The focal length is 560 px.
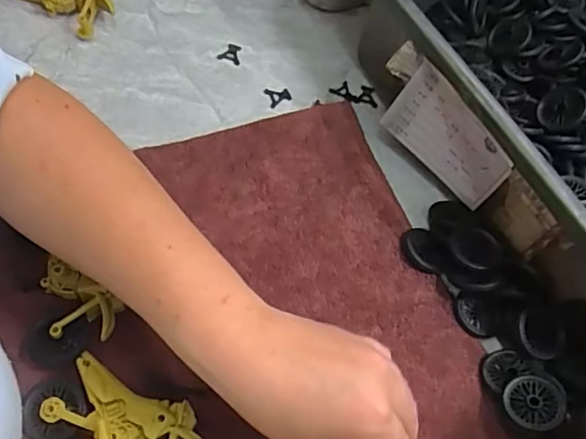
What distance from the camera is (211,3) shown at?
21.99 inches

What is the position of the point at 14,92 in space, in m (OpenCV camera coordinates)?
(-0.152, -0.069, 0.296)

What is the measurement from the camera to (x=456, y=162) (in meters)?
0.449

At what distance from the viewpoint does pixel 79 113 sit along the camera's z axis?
12.49 inches

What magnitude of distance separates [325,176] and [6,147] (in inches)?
9.70

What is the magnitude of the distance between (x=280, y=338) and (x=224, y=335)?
1.19 inches

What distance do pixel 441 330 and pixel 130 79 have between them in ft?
1.091

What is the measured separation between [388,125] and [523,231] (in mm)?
138

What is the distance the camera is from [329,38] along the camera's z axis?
561 mm

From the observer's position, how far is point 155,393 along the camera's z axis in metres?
0.340

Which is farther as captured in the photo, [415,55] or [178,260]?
[415,55]

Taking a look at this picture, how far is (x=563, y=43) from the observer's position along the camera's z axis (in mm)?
535

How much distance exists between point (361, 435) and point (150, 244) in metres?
0.143

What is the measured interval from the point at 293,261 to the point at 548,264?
7.14 inches

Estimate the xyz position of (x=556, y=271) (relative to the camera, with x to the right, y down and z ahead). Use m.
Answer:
(0.186, 0.037, 0.408)

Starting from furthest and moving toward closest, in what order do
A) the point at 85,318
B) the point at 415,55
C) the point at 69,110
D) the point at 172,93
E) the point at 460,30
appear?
the point at 460,30 → the point at 172,93 → the point at 415,55 → the point at 85,318 → the point at 69,110

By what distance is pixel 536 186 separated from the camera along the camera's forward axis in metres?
0.389

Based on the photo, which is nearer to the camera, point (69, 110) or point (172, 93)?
point (69, 110)

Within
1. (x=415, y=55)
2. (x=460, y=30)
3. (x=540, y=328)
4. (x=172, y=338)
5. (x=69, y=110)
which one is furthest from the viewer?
(x=460, y=30)

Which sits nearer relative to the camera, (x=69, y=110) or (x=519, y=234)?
(x=69, y=110)

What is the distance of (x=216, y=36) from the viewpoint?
0.531m

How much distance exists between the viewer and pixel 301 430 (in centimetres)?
27.6

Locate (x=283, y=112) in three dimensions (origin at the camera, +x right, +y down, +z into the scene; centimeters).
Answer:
(-0.9, -9.4, 49.5)
